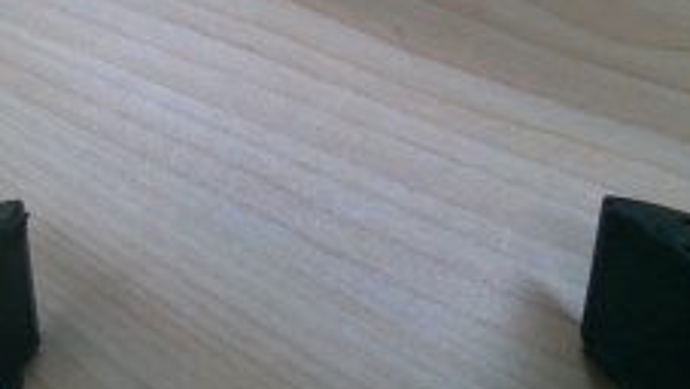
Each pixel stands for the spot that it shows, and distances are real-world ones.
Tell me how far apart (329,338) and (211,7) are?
0.231 ft

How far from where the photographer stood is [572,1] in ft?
0.468

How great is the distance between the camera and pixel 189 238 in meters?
0.107

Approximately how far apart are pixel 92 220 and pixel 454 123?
6.7 centimetres

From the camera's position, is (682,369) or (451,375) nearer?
(682,369)

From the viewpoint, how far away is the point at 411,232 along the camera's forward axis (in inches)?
4.46

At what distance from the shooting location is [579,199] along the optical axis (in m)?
0.121

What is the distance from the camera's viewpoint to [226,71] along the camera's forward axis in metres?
0.124

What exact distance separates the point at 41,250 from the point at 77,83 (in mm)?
34

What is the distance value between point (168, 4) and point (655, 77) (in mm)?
96

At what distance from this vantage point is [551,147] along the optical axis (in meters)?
0.125

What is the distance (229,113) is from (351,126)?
0.073 ft

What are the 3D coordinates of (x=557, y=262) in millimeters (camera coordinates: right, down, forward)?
(34, 11, 114)

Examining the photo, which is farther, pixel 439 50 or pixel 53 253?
pixel 439 50

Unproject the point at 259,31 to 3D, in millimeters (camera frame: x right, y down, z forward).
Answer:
(-17, -32, 129)

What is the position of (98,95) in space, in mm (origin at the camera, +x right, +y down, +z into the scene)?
(-46, -18, 118)

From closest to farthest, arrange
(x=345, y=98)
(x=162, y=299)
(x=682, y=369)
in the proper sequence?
1. (x=682, y=369)
2. (x=162, y=299)
3. (x=345, y=98)

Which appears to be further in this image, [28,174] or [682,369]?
[28,174]

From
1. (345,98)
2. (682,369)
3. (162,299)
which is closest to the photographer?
(682,369)

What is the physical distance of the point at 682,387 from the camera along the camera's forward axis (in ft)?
0.252

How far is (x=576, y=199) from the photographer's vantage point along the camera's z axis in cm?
12.0

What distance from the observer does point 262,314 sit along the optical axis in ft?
0.339

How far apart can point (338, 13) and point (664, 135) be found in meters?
0.065
